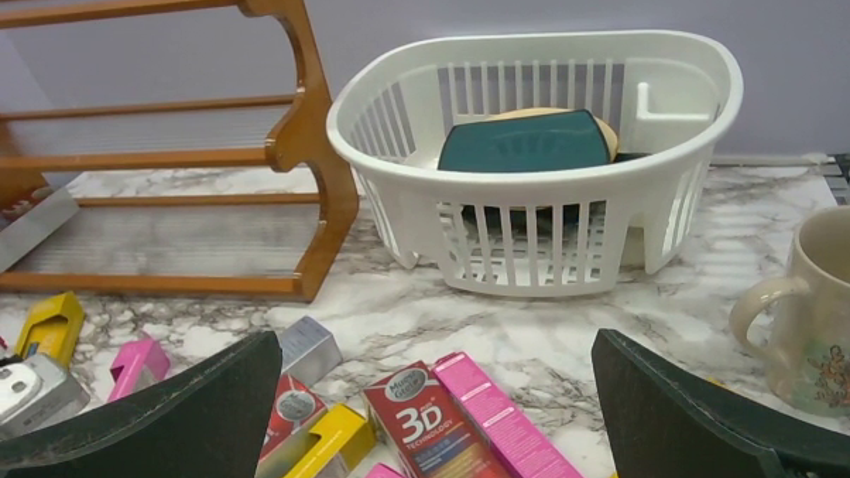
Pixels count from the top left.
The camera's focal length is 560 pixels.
Operator: Should the camera swing right or left to bring the mug toward the centre of the view?
Options: right | left
Robot: right
Operator: To grab the mug, should the operator jog the gripper to the left or right, as seen in the camera image?
Options: right | left
Robot: right
